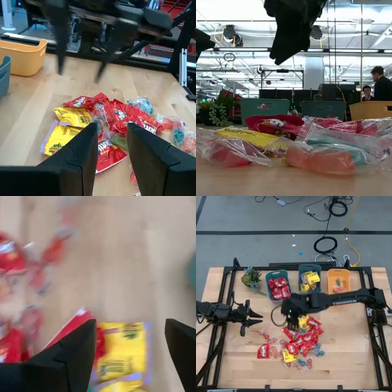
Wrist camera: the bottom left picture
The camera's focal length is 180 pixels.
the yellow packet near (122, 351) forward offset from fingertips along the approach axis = 0.098 m.
